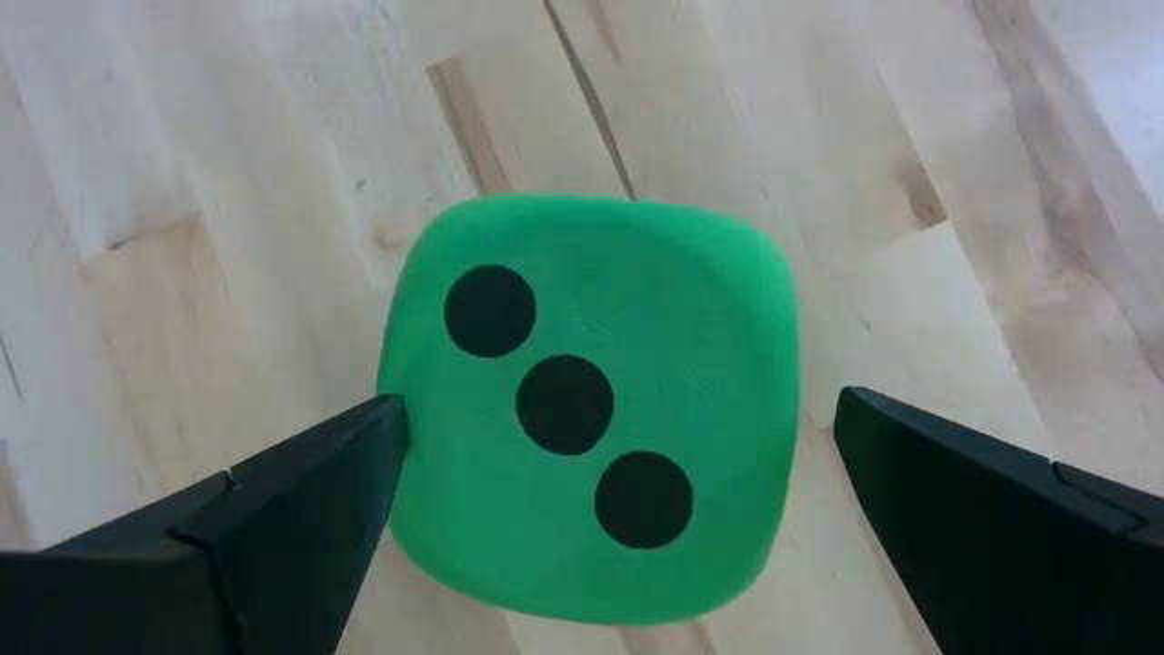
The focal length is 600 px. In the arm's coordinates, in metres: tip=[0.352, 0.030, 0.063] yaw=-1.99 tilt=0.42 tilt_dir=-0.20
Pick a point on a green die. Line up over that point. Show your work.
Green die: pixel (592, 410)
Going straight down, the gripper lands at: (636, 425)
Offset right in the image ≈ -0.008 m
Offset up in the image ≈ 0.003 m
Image right, in the arm's axes = (cos(yaw), sin(yaw)) = (cos(-1.99), sin(-1.99)) = (-0.407, -0.913)
Image up, in the arm's axes = (-sin(yaw), cos(yaw)) = (0.913, -0.407)
Move = offset right × image right + offset up × image up = -0.008 × (-0.407, -0.913) + 0.003 × (0.913, -0.407) = (0.006, 0.006) m
New position = tip + move = (0.352, 0.030) + (0.006, 0.006) = (0.358, 0.036) m
Distance to move = √(0.006² + 0.006²) = 0.008 m
Already lined up (within 0.02 m)? 0.008 < 0.02, so yes
